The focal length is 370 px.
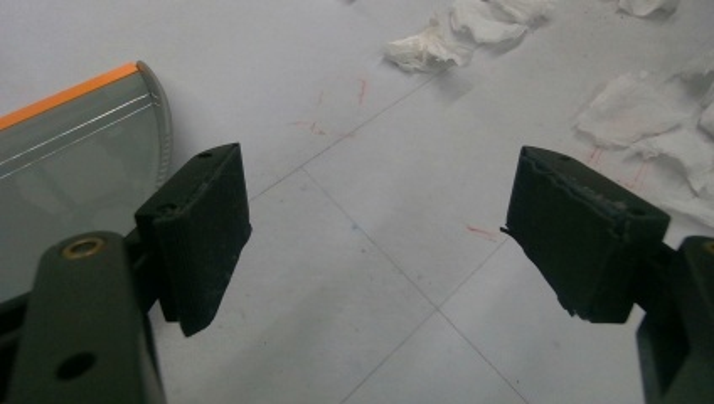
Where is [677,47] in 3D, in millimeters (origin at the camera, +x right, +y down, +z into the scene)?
(201, -97, 228)

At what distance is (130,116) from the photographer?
0.197 meters

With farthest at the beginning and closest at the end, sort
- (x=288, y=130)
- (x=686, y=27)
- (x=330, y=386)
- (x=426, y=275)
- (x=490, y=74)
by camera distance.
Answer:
1. (x=686, y=27)
2. (x=490, y=74)
3. (x=288, y=130)
4. (x=426, y=275)
5. (x=330, y=386)

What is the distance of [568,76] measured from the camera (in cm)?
21.5

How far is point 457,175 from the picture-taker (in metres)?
0.182

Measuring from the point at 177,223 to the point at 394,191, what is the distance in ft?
0.388

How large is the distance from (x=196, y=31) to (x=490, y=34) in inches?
7.35

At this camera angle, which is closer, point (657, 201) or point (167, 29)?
point (657, 201)

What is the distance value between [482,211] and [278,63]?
0.478 ft

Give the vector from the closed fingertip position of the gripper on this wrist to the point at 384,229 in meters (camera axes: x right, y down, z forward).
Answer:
(0.008, 0.017, 0.060)

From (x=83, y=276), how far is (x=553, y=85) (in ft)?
0.770

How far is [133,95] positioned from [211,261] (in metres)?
0.165

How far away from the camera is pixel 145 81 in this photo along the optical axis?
0.666 ft

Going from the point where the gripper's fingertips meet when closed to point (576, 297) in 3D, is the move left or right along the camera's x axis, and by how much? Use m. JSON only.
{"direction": "right", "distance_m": 0.045}

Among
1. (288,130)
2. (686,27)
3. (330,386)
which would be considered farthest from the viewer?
(686,27)

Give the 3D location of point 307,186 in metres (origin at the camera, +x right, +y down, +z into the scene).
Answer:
(-0.024, -0.008, 0.178)

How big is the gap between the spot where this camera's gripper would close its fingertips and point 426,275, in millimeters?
66

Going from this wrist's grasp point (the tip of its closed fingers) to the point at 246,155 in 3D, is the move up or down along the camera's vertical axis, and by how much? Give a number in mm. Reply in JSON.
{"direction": "up", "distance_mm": 19}

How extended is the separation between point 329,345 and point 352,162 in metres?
0.088

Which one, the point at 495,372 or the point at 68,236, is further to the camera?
the point at 68,236

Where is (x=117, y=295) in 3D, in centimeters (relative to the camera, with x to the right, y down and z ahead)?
(-4.0, 1.5, 6.0)

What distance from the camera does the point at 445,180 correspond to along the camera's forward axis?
180mm

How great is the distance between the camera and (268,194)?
0.176 meters

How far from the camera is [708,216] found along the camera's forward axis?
6.63 inches

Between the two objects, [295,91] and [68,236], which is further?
[295,91]

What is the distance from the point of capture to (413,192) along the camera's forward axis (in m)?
0.177

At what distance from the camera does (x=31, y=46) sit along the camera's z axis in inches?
8.78
